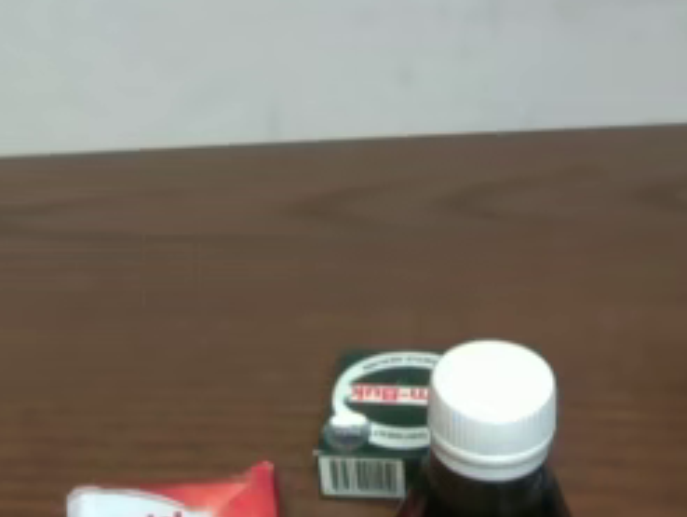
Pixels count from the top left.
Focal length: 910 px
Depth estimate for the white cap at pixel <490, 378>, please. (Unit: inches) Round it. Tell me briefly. The distance between the lens and the white cap at pixel <490, 378> is 8 inches.
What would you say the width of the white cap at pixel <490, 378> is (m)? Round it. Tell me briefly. The estimated width of the white cap at pixel <490, 378> is 0.03 meters.
